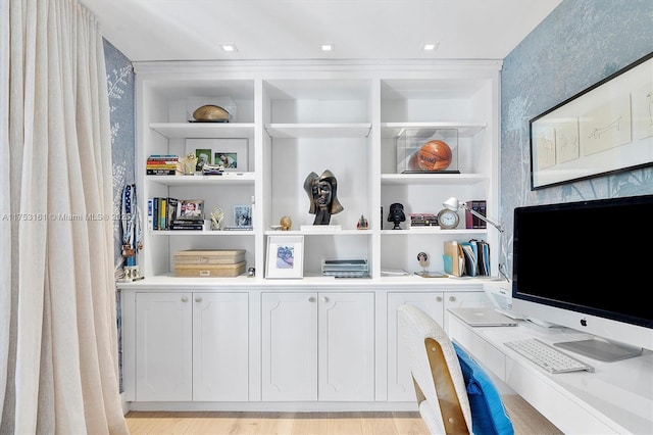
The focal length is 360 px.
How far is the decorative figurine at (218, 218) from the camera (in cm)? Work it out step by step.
Edges: (217, 206), (217, 230)
Actual size ≈ 17.4 cm
Size in the image = 230 − 206 = 24 px
Depth = focal length × actual size / size in the image = 360 × 17.4 / 24 = 261.0 cm
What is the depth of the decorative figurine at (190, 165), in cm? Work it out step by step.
Edges: (190, 152), (190, 175)
Actual size ≈ 16.6 cm
Size in the image = 175 − 152 = 23 px
Depth = focal length × actual size / size in the image = 360 × 16.6 / 23 = 259.8 cm
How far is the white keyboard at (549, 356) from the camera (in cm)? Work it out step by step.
Edges: (504, 343), (593, 371)
Actual size ≈ 33.0 cm
Size in the image = √((593 − 504)² + (371 − 343)²) = 93 px
Depth = focal length × actual size / size in the image = 360 × 33.0 / 93 = 127.7 cm
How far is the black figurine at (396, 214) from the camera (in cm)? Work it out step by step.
Edges: (396, 202), (396, 229)
Actual size ≈ 20.3 cm
Size in the image = 229 − 202 = 27 px
Depth = focal length × actual size / size in the image = 360 × 20.3 / 27 = 270.7 cm
